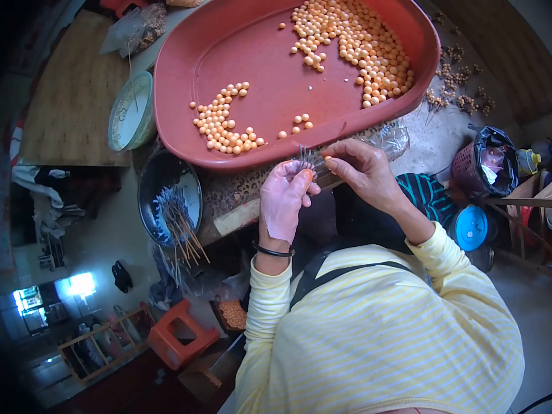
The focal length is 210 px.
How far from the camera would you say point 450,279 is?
0.775ft

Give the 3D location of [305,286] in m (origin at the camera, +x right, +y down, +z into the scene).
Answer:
(0.047, 0.135, 0.339)

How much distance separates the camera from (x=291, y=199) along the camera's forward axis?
279 millimetres

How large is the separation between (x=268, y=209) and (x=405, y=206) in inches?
7.45

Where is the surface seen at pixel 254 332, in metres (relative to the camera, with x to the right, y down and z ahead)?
(-0.042, 0.216, 0.319)

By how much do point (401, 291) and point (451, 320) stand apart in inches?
3.03

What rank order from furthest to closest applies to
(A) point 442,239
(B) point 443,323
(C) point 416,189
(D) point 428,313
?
1. (C) point 416,189
2. (A) point 442,239
3. (D) point 428,313
4. (B) point 443,323

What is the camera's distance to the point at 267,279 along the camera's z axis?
0.294 metres

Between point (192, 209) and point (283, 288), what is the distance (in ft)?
0.802

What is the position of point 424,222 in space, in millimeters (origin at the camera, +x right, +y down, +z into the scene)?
(213, 23, 253)

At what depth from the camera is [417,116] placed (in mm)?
659

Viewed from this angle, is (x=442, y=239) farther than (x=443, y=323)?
Yes

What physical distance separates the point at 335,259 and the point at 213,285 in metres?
0.623

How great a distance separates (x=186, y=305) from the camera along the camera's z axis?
1031mm

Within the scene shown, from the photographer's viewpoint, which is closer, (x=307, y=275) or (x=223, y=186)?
(x=307, y=275)

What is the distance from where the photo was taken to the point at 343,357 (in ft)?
0.548

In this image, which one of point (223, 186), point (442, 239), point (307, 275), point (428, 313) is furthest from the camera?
point (223, 186)

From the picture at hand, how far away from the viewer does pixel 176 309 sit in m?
0.969

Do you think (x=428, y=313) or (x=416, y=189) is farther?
(x=416, y=189)

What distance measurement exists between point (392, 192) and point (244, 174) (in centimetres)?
25.1

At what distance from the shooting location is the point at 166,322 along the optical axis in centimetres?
88.8

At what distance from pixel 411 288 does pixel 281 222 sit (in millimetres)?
189

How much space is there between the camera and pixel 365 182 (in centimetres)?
25.8
